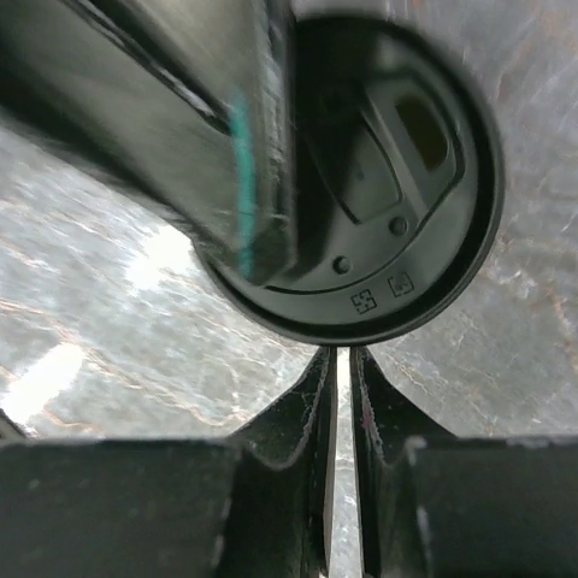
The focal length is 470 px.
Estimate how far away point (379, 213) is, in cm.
11.5
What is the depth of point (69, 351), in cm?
24.4
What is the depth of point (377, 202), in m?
0.115
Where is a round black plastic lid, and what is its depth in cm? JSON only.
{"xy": [401, 171], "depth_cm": 11.3}
